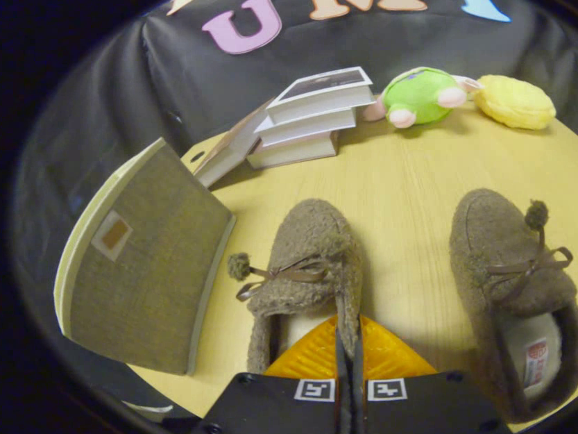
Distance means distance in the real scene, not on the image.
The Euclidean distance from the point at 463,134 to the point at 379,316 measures 34 cm.
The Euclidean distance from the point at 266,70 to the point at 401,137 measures 61 cm.
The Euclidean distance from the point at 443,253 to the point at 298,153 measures 28 cm.
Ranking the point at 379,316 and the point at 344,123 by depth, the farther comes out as the point at 344,123.
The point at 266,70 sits 63 cm from the camera.
